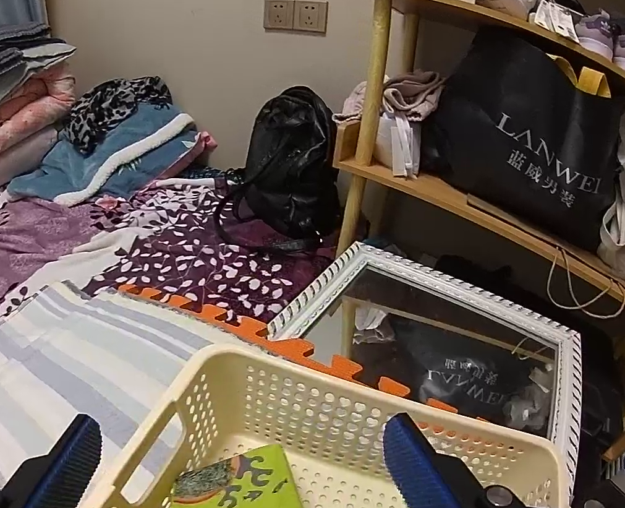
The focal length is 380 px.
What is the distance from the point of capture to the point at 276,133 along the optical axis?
81.7 centimetres

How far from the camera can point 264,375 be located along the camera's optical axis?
262mm

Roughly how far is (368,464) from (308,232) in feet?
1.80

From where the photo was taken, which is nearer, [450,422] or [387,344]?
[450,422]

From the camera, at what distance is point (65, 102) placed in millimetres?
971

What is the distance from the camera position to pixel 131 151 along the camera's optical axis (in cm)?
95.9

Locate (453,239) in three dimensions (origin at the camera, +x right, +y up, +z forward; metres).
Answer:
(0.346, 0.044, 0.888)

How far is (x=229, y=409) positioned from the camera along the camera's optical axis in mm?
284

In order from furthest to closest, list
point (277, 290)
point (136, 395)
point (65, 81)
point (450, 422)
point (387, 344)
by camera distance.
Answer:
1. point (65, 81)
2. point (277, 290)
3. point (387, 344)
4. point (136, 395)
5. point (450, 422)

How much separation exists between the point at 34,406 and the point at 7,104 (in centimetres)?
103.0

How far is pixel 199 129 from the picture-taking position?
3.648 ft

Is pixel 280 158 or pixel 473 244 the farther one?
pixel 473 244

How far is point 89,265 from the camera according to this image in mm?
646

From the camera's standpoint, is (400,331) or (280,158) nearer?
(400,331)

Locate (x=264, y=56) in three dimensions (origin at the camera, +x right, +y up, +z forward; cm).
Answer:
(-10.3, 53.0, 91.6)

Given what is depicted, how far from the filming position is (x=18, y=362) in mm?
357

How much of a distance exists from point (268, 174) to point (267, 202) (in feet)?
0.20

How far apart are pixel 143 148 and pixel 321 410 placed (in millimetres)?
963

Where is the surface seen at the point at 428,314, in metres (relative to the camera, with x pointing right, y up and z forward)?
(0.167, -0.080, 0.522)

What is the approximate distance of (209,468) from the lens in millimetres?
231

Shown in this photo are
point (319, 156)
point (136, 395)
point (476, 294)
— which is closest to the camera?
point (136, 395)

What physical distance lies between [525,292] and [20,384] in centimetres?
96.1

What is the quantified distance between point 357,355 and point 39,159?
1.15 metres
